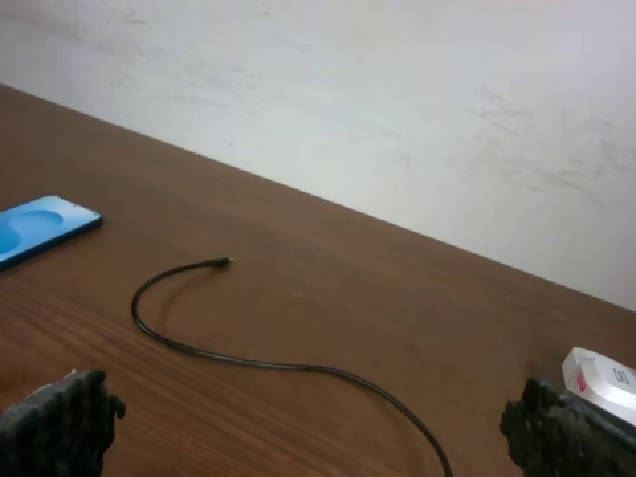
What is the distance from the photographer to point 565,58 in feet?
1.61

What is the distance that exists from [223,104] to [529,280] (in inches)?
20.04

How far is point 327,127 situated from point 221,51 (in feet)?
0.63

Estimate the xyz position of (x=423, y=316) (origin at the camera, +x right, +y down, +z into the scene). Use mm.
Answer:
(110, 81, 449)

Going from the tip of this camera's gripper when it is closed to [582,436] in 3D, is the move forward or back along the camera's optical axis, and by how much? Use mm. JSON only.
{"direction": "back", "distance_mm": 23}

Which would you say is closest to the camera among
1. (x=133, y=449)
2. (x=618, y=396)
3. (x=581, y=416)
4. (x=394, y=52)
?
(x=581, y=416)

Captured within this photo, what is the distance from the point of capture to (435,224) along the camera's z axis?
616 mm

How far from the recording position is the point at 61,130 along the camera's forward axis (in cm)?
65.6

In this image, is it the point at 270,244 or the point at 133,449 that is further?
the point at 270,244

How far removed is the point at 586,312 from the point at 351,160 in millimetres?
364

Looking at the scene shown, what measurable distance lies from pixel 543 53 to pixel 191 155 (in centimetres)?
51.0

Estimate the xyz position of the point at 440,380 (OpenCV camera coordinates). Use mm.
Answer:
(105, 123, 370)

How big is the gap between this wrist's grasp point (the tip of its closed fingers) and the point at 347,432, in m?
0.23

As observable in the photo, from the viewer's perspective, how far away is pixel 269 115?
63.6 centimetres

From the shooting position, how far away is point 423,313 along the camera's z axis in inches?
17.88

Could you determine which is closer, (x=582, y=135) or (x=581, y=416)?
(x=581, y=416)

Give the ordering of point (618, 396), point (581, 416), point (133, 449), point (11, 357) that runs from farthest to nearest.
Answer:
point (618, 396) → point (11, 357) → point (133, 449) → point (581, 416)

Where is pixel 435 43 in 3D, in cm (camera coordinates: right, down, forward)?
(14.4, -24.1, 52.7)

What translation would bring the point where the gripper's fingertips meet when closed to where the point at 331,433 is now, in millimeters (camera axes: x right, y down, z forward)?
(10, 101, 202)

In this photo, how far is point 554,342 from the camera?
1.525 ft

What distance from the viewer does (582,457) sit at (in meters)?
0.07

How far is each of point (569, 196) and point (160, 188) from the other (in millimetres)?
526

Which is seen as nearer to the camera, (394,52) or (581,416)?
(581,416)

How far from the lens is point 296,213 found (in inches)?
23.27

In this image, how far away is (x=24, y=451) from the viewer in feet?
0.22

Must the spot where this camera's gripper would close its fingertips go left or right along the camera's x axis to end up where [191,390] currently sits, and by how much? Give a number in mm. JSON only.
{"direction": "left", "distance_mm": 89}

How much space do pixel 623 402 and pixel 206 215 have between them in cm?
44.9
